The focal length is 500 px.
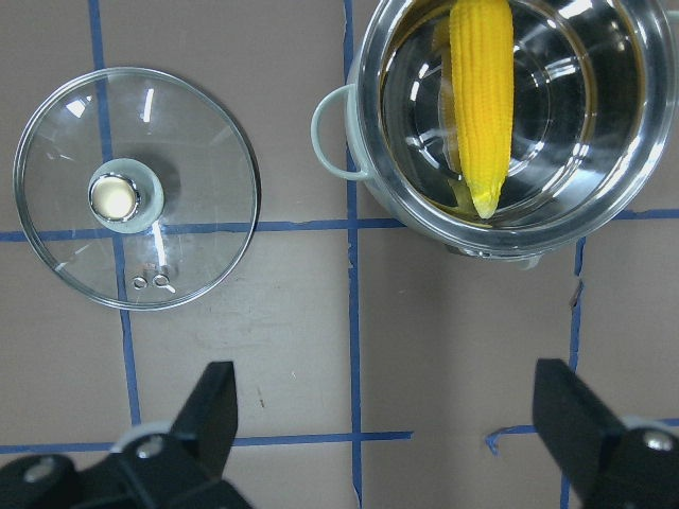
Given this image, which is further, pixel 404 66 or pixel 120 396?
pixel 120 396

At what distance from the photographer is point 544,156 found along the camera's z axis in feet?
1.504

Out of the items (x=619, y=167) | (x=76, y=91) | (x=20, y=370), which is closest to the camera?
(x=619, y=167)

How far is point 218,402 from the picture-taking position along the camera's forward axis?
12.4 cm

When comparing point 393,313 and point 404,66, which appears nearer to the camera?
point 404,66

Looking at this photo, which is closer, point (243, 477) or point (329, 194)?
point (329, 194)

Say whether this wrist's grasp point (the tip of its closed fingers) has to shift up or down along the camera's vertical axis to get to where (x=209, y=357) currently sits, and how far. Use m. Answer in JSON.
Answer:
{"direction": "down", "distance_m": 0.074}

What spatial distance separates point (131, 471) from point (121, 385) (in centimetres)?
49.3

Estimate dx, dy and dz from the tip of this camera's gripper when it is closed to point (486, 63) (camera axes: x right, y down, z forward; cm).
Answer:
(9.8, -18.9, 23.5)

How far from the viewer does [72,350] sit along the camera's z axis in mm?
522

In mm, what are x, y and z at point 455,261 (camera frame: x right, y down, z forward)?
(112, 9, 519)

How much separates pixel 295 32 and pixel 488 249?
0.278 meters

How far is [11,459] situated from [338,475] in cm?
36.0

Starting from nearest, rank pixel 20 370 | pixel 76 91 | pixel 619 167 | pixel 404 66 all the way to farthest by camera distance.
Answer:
pixel 619 167 → pixel 404 66 → pixel 76 91 → pixel 20 370

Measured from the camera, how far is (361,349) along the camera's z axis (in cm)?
53.2

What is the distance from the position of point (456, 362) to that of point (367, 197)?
203 mm

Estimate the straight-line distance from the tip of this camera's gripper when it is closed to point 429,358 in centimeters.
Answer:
39.2

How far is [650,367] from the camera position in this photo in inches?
21.52

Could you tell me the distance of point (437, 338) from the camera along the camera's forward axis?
0.533m

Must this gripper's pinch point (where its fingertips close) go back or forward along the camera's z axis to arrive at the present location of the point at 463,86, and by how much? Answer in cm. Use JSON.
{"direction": "forward", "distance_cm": 24.6}

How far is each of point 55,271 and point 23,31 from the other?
232mm

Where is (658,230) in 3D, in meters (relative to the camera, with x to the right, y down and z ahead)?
(0.326, -0.023, 0.520)

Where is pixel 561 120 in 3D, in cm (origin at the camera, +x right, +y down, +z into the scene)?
(19.3, -12.0, 44.9)

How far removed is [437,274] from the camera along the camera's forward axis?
521 mm

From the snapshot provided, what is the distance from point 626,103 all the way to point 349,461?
0.445 meters

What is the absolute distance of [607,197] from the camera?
1.260ft

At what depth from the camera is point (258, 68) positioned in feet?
1.574
